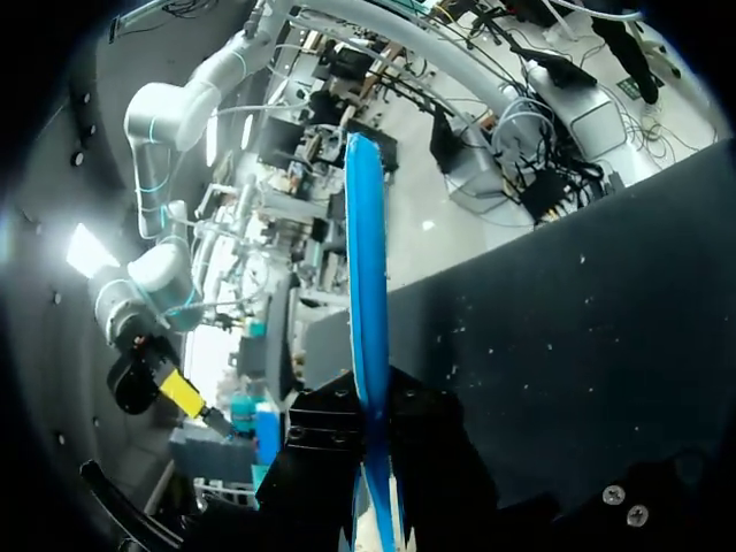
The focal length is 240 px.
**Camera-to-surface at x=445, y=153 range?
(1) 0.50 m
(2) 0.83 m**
2

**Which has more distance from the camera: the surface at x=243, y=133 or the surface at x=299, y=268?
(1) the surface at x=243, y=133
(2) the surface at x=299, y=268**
1

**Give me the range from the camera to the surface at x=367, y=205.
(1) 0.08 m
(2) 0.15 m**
1

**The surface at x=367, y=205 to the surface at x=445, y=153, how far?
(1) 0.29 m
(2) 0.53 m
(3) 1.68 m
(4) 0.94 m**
4

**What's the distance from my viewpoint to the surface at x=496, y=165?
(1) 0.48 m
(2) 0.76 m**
2

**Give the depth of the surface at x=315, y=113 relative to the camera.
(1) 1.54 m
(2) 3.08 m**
2

